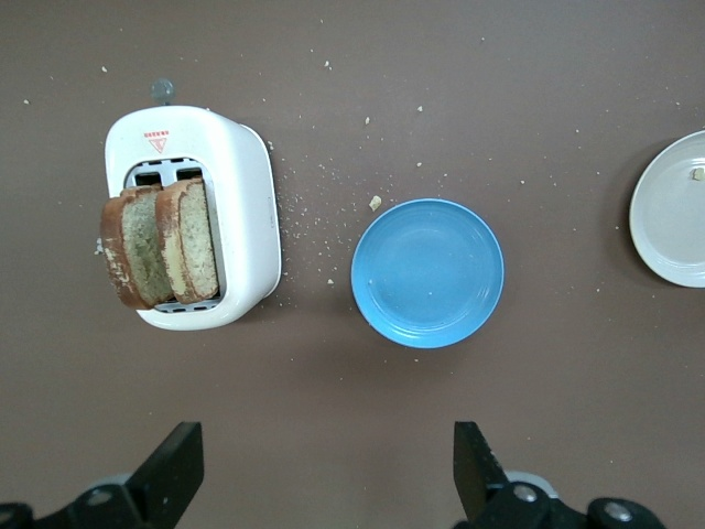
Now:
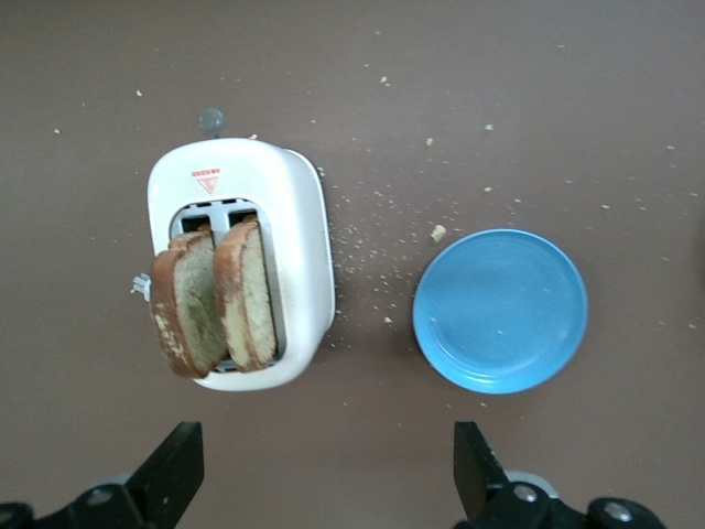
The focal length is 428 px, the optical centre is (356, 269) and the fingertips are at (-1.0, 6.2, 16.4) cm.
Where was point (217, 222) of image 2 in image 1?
[167, 178]
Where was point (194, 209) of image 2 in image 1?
[146, 167]
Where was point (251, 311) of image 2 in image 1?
[190, 250]
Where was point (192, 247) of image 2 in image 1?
[141, 196]
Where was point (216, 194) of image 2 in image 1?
[165, 153]
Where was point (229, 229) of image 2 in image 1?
[175, 183]
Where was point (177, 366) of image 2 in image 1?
[124, 294]
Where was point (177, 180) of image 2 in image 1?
[131, 140]
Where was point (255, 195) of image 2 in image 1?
[199, 155]
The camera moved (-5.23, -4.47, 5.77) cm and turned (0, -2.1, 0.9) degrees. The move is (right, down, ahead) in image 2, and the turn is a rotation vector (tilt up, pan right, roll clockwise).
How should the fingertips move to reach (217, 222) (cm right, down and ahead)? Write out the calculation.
In image 1: (167, 178)
Lens distortion: small
Without the rotation = (167, 178) rotated by (0, 2.1, -0.9) degrees = (184, 182)
Disparity in y = 182 - 222 = -40 px
Pixels from centre = 182 - 269 = -87 px
Depth = (focal length × move down - pixels from centre × move ahead) / disparity = (428 × (-4.47) - (-87) × 5.77) / (-40) = (-1913.16 - (-501.99)) / (-40) = -1411.17 / (-40) = 35.3 cm
Right of the camera = (x - centre x) × depth / focal length = (217 - 356) × 35.3 / 428 = -11.5 cm
Down from the camera = (y - centre y) × depth / focal length = (222 - 269) × 35.3 / 428 = -3.9 cm
From the fingertips = (right, down, depth) - fingertips = (-11.5, -3.9, 35.3) - (-1.0, 6.2, 16.4) = (-10.5, -10.1, 18.9) cm
If I closed now, would that point be between the fingertips? no
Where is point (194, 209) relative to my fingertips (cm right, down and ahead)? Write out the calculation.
In image 1: (146, 167)
Lens distortion: small
Without the rotation = (146, 167) rotated by (0, 2.1, -0.9) degrees = (164, 172)
Disparity in y = 172 - 209 = -37 px
Pixels from centre = 172 - 269 = -97 px
Depth = (focal length × move down - pixels from centre × move ahead) / disparity = (428 × (-4.47) - (-97) × 5.77) / (-37) = (-1913.16 - (-559.69)) / (-37) = -1353.47 / (-37) = 36.6 cm
Right of the camera = (x - centre x) × depth / focal length = (194 - 356) × 36.6 / 428 = -13.9 cm
Down from the camera = (y - centre y) × depth / focal length = (209 - 269) × 36.6 / 428 = -5.1 cm
From the fingertips = (right, down, depth) - fingertips = (-13.9, -5.1, 36.6) - (-1.0, 6.2, 16.4) = (-12.9, -11.3, 20.2) cm
If I closed now, would that point be between the fingertips? no
